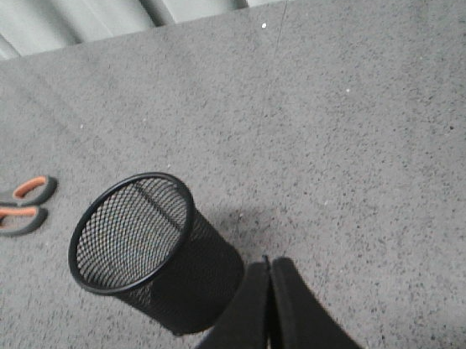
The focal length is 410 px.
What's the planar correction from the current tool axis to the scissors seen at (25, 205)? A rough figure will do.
27 centimetres left, 12 centimetres down.

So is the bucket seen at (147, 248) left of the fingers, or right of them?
Left.

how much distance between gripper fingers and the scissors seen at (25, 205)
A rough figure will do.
44 centimetres.

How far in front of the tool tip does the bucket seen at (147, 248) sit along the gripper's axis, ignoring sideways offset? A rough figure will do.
20 centimetres.

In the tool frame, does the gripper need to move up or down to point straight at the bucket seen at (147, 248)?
Down.

